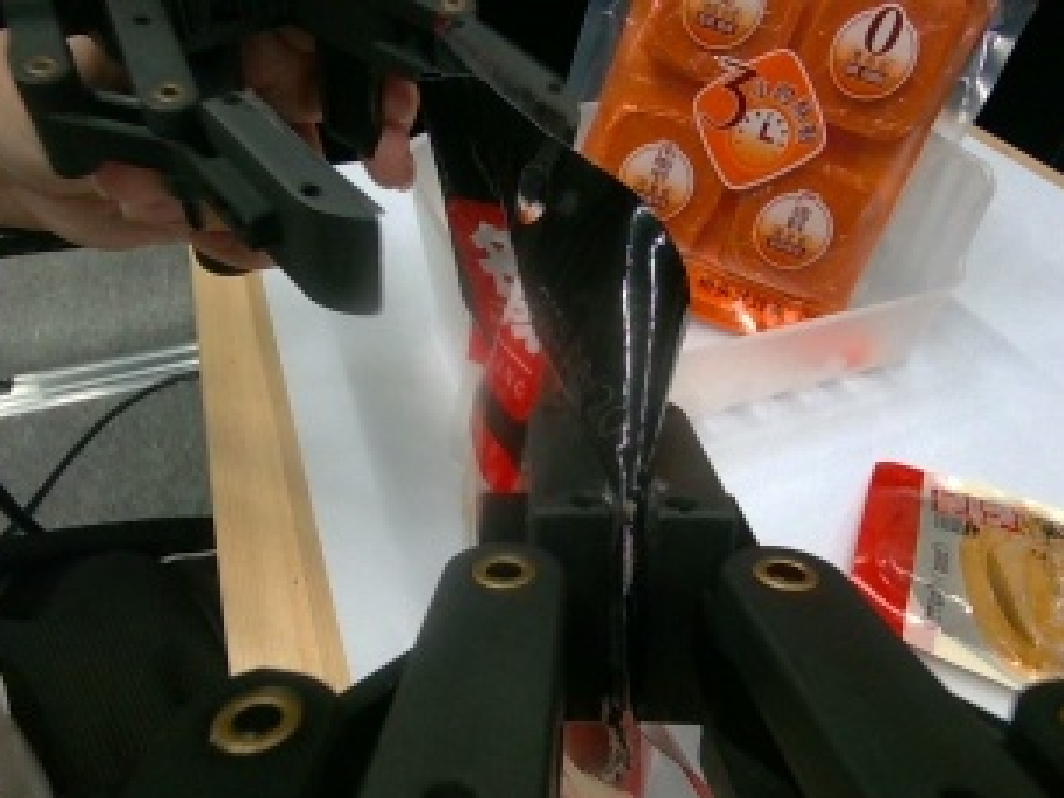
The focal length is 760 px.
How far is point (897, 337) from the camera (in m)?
0.347
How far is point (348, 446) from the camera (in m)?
0.337
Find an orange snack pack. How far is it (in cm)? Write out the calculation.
Position in the image: (789, 92)
Edges: (619, 44), (900, 186)
Size in pixels = √((900 − 619)² + (186 − 44)²) = 315 px
Physical size ≈ 14.5 cm
Depth = focal length × physical size / size in pixels = 760 × 14.5 / 315 = 35.0 cm
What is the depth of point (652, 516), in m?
0.079
